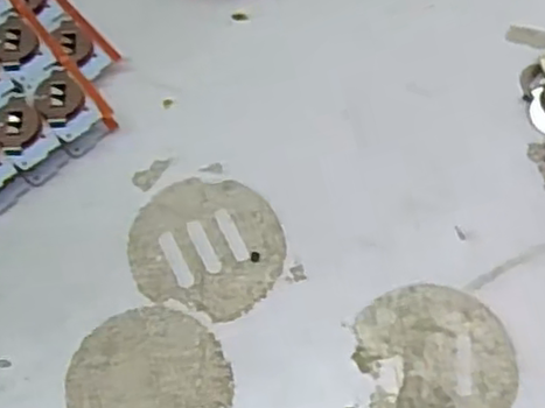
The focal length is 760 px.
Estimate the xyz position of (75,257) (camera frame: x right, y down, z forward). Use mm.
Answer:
(-70, 19, 266)

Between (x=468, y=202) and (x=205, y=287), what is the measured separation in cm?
9.9

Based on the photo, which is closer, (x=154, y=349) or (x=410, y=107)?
(x=154, y=349)

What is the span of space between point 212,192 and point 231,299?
0.041 m

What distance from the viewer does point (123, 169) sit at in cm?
28.1

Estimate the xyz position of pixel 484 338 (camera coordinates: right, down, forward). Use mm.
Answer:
(70, 46, 262)

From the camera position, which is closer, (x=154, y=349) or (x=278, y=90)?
(x=154, y=349)

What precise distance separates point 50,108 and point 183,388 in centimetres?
10.9

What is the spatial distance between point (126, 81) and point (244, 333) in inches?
4.25

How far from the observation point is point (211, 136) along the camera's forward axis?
0.290 meters

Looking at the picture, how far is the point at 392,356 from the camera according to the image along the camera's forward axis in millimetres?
258

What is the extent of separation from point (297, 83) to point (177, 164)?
0.188 ft

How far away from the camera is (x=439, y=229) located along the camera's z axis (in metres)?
0.279

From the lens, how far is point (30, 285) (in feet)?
0.855

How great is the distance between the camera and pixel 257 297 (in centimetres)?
26.3

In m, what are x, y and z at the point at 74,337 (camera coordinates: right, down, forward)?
(-0.068, 0.046, 0.254)

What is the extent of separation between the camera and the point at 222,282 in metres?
0.265

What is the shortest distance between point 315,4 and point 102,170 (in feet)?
0.362

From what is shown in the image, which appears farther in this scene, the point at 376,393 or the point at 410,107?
the point at 410,107

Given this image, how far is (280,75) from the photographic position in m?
0.304

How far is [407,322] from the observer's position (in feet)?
0.861
